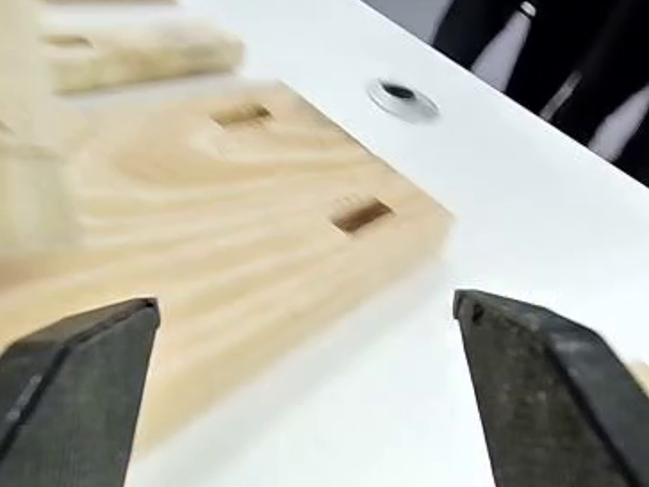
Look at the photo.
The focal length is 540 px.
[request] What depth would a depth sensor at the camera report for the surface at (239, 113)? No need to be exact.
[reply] 0.27 meters
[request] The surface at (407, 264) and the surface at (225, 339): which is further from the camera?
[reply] the surface at (407, 264)
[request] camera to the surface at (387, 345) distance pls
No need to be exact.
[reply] 0.22 meters
